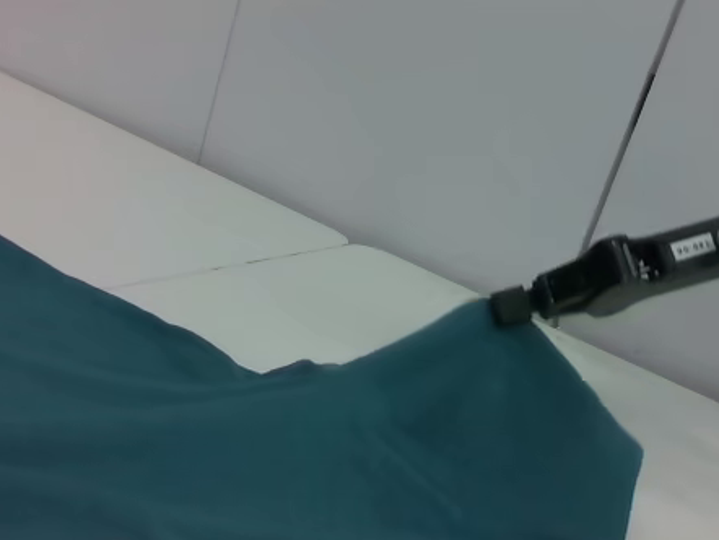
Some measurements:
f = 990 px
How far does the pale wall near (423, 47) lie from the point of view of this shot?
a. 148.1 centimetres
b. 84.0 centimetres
b. 84.0 centimetres

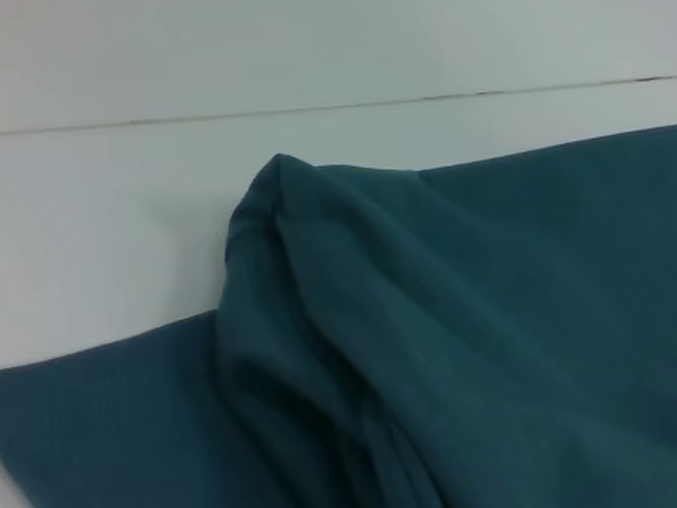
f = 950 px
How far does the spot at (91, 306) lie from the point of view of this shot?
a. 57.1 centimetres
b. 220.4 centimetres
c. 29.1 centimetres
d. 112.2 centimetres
c. 29.1 centimetres

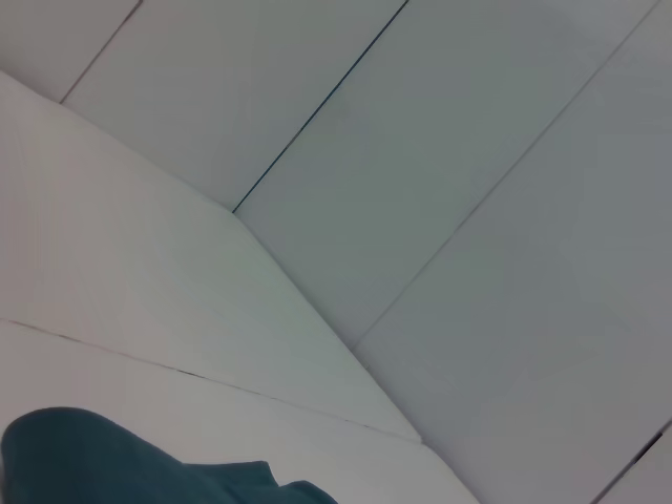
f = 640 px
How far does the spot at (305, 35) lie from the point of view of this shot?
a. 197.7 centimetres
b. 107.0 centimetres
b. 107.0 centimetres

